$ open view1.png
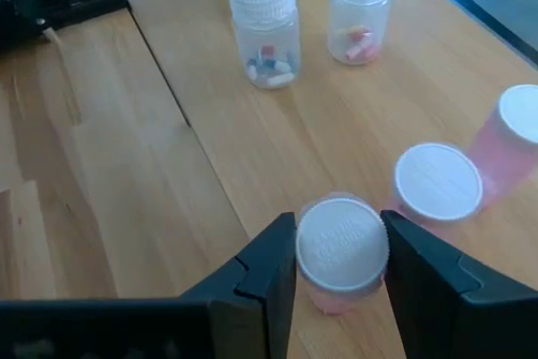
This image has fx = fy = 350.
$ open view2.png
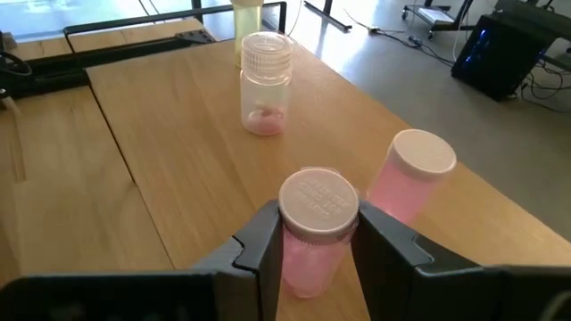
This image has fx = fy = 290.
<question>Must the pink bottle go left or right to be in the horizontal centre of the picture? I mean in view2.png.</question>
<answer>left</answer>
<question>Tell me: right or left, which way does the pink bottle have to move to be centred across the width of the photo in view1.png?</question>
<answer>left</answer>
